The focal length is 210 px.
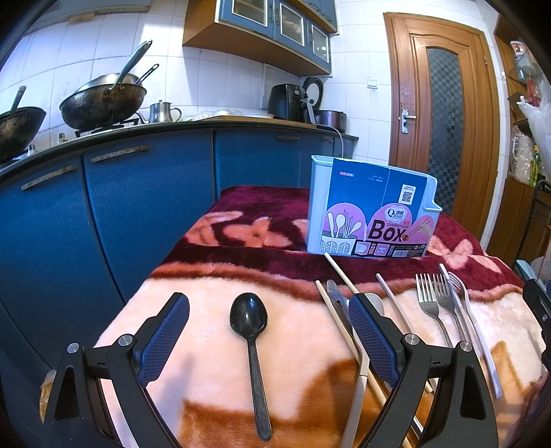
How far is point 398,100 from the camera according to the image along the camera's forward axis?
104.9cm

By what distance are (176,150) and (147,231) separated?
8.95 inches

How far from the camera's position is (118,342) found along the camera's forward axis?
6.1 centimetres

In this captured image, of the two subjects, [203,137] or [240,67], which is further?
[240,67]

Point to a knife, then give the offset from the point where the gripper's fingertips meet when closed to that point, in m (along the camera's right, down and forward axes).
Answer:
[336, 293], offset (0.061, 0.019, 0.056)

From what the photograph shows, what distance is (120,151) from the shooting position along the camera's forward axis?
0.362 m

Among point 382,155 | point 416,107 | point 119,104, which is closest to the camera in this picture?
point 119,104

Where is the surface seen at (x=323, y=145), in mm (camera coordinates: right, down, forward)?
(288, -496, 1072)

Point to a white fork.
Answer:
[474, 320]

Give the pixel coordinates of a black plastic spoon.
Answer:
(250, 327)

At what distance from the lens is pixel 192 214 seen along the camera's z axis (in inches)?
23.41

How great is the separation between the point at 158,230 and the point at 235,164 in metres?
0.320

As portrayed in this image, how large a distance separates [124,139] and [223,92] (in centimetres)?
89.7

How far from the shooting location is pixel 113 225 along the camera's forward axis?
0.414 meters

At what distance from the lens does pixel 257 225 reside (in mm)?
333

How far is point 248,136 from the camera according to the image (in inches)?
26.04

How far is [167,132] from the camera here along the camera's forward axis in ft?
1.476

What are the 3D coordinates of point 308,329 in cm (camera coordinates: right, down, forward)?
(2.9, 7.4, 15.5)

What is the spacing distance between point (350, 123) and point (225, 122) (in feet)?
4.008

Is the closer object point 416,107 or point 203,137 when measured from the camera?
point 203,137
